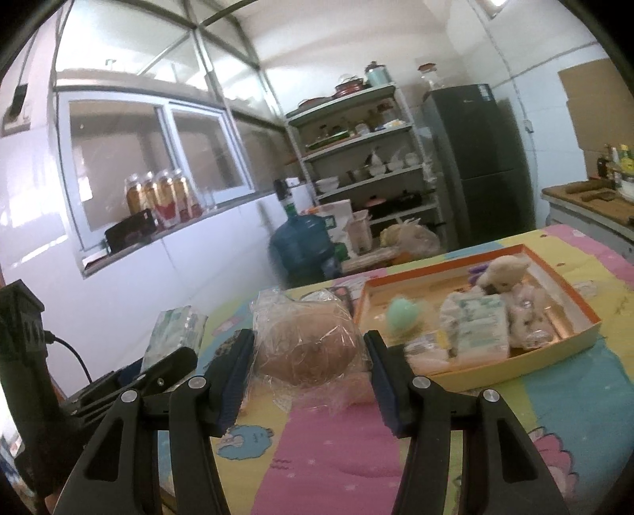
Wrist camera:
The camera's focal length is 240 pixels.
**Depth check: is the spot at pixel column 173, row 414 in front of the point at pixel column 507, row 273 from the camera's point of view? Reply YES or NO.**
YES

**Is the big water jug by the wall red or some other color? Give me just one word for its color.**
Blue

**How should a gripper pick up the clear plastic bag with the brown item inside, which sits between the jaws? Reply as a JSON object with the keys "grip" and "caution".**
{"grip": "close gently on both sides of the item inside the bag", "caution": "avoid squeezing hard, since the contents could be crushed and the thin plastic could tear"}

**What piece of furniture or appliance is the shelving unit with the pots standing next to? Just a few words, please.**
A dark refrigerator

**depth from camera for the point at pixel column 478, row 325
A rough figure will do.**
approx. 200 millimeters

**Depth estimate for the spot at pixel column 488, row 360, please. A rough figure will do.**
approx. 173 millimeters

